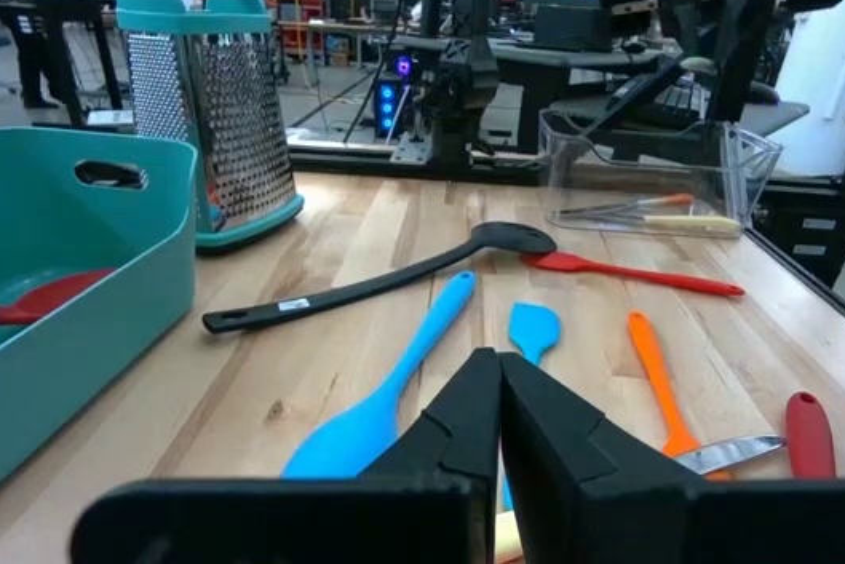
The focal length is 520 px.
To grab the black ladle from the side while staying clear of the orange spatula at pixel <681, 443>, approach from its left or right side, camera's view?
Left.

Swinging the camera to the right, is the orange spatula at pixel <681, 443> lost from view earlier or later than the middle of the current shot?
Later.

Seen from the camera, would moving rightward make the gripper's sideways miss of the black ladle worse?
No.

